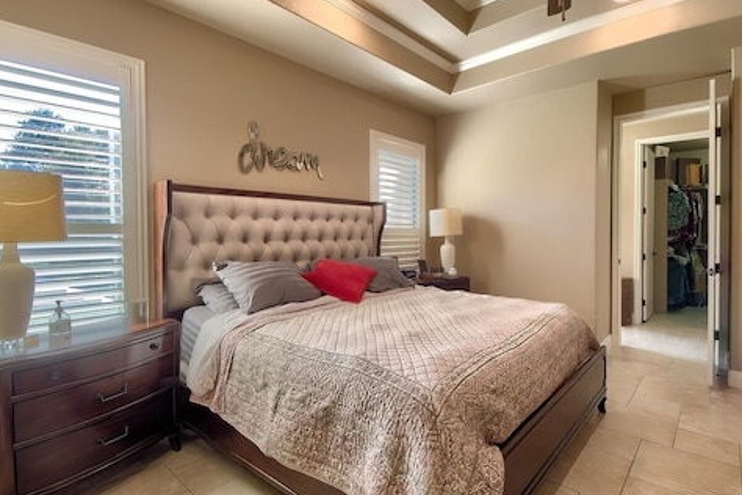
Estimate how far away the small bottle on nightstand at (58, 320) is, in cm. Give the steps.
Opposite edges: (58, 299), (58, 337)
Physical size ~ 18.3 cm
Size in the image = 337 - 299 = 38 px
Focal length ~ 370 px
Depth = focal length * physical size / size in the image = 370 * 18.3 / 38 = 178.2 cm
